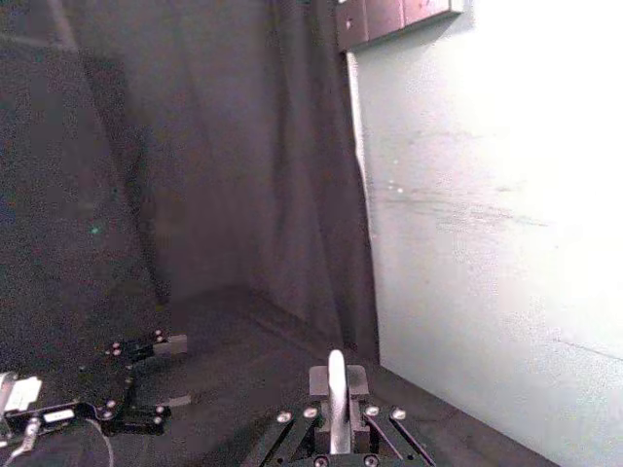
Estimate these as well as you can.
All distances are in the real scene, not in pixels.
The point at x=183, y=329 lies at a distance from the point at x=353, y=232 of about 41.7 cm.
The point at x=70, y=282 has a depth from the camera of 70.7 cm.
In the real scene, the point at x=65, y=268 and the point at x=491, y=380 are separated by 83.8 cm, point to point.
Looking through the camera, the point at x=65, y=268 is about 69.7 cm away.
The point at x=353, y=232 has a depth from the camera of 87.8 cm.
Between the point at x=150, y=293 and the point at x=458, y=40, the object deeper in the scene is the point at x=150, y=293.
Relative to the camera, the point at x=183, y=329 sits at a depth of 69.2 cm.
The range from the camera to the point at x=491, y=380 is 75.1 cm.
